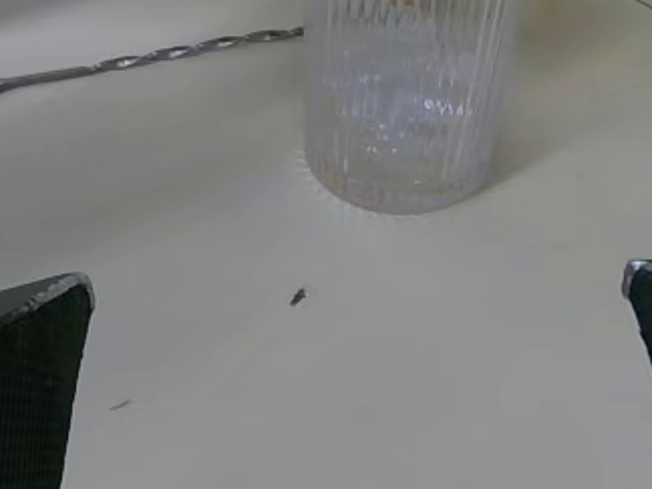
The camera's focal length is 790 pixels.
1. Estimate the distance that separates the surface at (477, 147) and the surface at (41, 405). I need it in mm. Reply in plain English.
The real-world distance between the surface at (477, 147) and the surface at (41, 405) is approximately 204 mm.
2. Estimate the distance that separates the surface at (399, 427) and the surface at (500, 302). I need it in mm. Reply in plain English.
The real-world distance between the surface at (399, 427) and the surface at (500, 302) is approximately 56 mm.
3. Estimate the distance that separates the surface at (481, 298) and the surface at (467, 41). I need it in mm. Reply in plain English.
The real-world distance between the surface at (481, 298) and the surface at (467, 41) is approximately 77 mm.
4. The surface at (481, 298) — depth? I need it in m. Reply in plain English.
The surface at (481, 298) sits 0.25 m from the camera.
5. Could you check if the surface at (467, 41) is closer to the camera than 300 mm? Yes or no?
yes
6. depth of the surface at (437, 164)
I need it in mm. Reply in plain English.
From where the picture was taken, the surface at (437, 164) is about 260 mm away.
